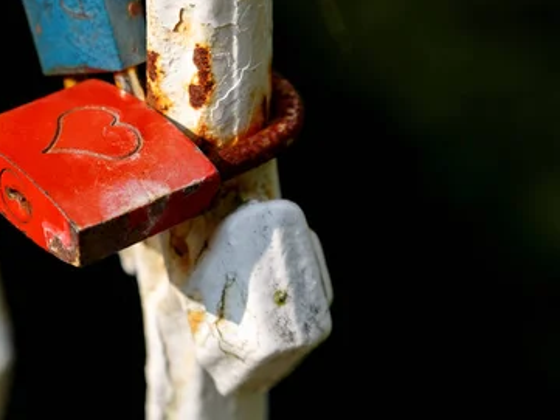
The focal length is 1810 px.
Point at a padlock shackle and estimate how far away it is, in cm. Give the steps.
Location: (264, 137)
Edges: (221, 175), (300, 98)
Size in the image = √((300 − 221)² + (175 − 98)²) = 110 px
True size ≈ 2.0 cm
Distance from the camera = focal length × true size ÷ size in the image = 1810 × 2.0 ÷ 110 = 32.9 cm
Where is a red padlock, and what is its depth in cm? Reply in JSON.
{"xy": [106, 166], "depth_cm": 31.8}
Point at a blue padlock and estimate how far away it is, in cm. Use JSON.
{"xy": [81, 0], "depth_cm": 33.5}
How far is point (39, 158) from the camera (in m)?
0.320
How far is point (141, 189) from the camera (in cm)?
31.5
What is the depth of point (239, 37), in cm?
32.3
